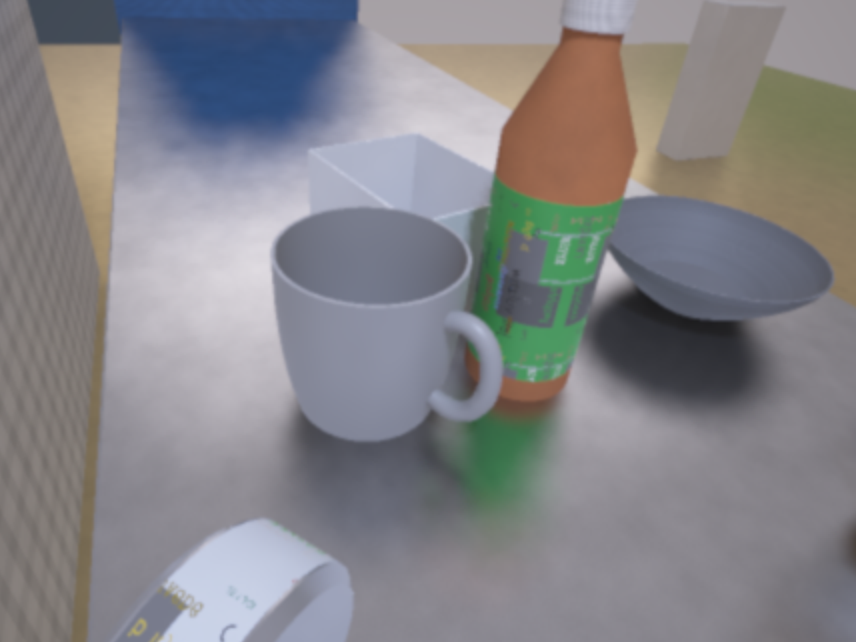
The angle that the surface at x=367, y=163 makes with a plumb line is 0°.
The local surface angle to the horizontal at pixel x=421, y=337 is 89°.
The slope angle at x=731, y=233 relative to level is 50°.
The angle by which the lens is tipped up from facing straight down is 53°.
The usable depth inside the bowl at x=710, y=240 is 4.0 centimetres.
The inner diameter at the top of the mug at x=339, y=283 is 9.2 centimetres.
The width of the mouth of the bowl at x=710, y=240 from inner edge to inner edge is 14.9 centimetres.
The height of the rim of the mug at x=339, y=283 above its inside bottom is 8.4 centimetres.
